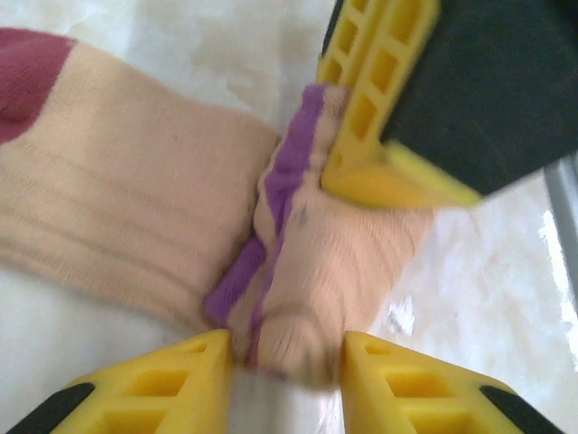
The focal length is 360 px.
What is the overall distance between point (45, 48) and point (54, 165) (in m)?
0.039

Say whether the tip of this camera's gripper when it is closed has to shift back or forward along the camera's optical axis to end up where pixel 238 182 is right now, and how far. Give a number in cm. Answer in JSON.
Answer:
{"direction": "forward", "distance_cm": 3.2}

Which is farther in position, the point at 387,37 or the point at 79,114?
the point at 79,114

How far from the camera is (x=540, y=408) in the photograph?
14.7 cm

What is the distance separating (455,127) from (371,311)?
55 mm

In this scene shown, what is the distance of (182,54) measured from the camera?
5.80 inches

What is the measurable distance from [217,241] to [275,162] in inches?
1.26

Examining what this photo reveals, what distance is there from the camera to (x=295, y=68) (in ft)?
0.542

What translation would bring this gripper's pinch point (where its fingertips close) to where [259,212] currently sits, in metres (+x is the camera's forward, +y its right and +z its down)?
(0.019, -0.008, -0.036)

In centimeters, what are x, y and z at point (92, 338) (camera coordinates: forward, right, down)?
(10.4, -5.6, 3.5)

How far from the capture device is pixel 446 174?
0.079 metres

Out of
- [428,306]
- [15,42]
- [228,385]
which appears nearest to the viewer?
[228,385]

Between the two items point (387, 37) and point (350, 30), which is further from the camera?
point (350, 30)

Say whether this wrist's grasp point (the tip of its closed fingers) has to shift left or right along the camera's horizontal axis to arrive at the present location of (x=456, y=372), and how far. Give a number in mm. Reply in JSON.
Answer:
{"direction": "right", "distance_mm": 33}

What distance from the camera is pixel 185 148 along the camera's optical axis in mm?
127

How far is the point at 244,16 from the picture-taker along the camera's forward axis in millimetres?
166

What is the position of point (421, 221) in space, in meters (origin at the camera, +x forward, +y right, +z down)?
(0.105, 0.041, 0.000)

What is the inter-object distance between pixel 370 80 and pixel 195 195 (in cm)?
6.8

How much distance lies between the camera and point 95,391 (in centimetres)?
6.2

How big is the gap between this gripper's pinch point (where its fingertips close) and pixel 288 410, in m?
0.035

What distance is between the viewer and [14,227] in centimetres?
10.3

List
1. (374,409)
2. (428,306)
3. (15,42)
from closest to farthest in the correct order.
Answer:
(374,409)
(15,42)
(428,306)

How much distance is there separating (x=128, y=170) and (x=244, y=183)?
39mm

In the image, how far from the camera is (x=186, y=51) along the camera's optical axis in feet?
0.487

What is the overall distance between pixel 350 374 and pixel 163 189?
0.081 metres

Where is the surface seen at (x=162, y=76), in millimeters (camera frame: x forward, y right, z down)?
(141, -48, -57)

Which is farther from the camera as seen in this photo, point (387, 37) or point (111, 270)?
point (111, 270)
